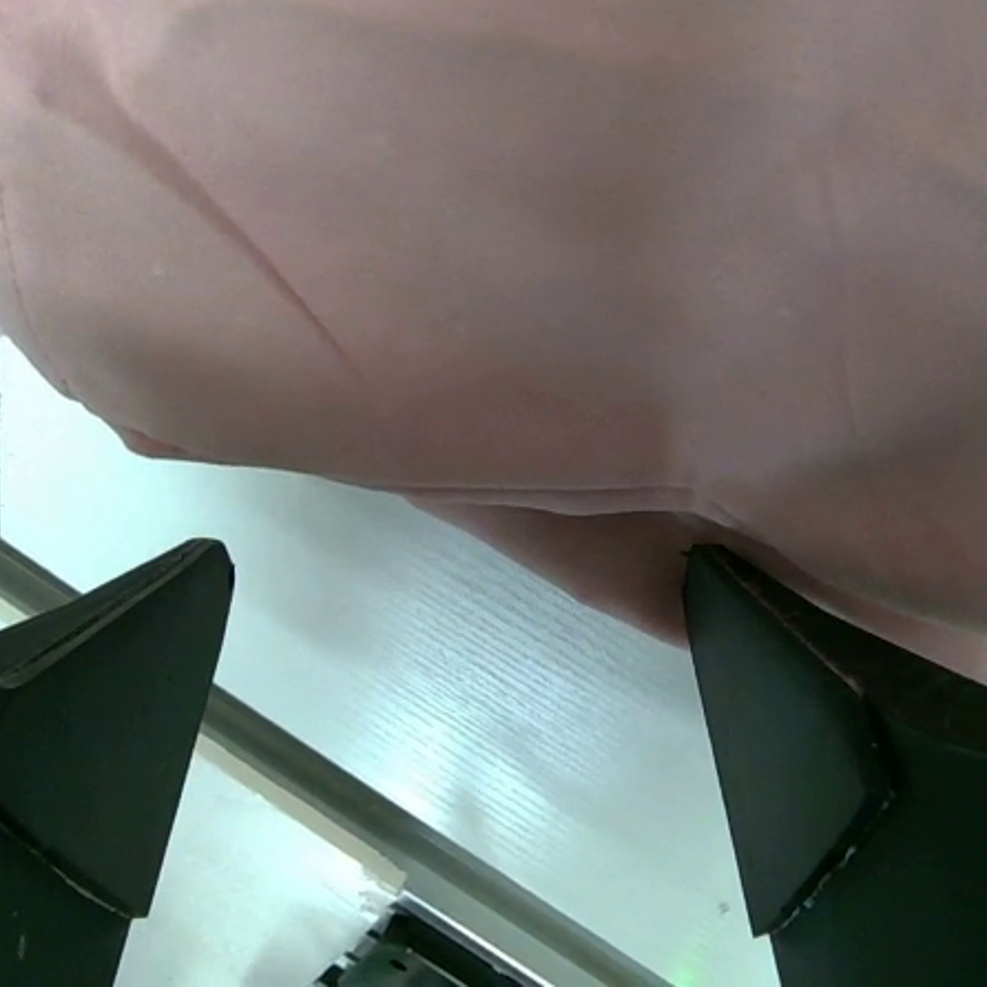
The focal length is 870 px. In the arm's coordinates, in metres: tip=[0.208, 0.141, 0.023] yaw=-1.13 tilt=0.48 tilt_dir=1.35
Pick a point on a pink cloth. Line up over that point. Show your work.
Pink cloth: pixel (777, 240)
Where the gripper would land: (477, 525)
Error right in the image: about 0.042 m
Error up in the image: about 0.060 m
Image right, in the arm's axes = (cos(yaw), sin(yaw)) = (cos(-1.13), sin(-1.13)) = (0.427, -0.904)
Image up, in the arm's axes = (-sin(yaw), cos(yaw)) = (0.904, 0.427)
Move = error right * image right + error up * image up = 0.042 * (0.427, -0.904) + 0.060 * (0.904, 0.427) = (0.072, -0.012) m
New position = tip + move = (0.208, 0.141) + (0.072, -0.012) = (0.280, 0.129) m
Length of the move = sqrt(0.072^2 + (-0.012)^2) = 0.073 m
Lined up before the move (within 0.02 m)? 0.073 >= 0.02, so no
